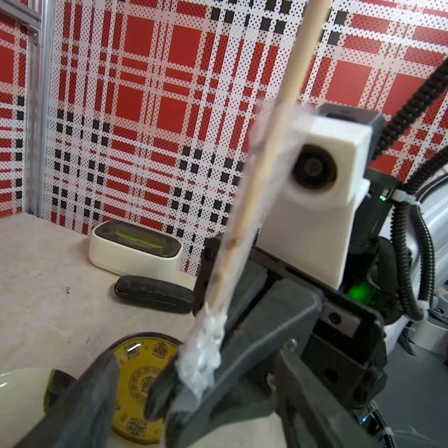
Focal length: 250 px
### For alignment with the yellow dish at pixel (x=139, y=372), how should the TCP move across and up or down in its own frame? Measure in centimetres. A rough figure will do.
To center the yellow dish at pixel (x=139, y=372) on the tool axis, the gripper moves 8 cm left and 24 cm down.

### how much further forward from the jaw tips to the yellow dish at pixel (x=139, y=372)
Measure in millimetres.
The yellow dish at pixel (x=139, y=372) is 158 mm ahead.

